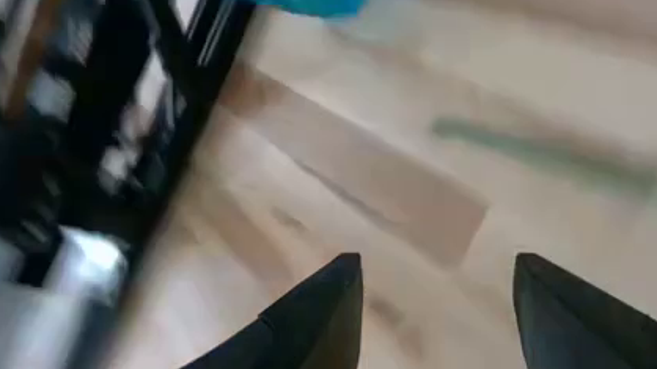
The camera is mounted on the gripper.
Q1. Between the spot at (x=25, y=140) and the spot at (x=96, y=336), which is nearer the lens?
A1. spot at (x=25, y=140)

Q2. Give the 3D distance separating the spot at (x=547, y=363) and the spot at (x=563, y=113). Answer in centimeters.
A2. 16.5

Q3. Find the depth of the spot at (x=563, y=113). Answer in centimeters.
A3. 21.8

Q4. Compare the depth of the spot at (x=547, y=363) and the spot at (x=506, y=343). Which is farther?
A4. spot at (x=506, y=343)

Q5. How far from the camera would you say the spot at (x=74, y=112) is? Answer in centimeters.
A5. 48.4

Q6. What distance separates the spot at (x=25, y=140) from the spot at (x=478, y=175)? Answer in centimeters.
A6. 35.5

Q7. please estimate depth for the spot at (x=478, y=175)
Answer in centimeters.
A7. 24.9

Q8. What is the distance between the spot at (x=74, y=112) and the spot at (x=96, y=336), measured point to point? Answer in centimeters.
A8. 22.1

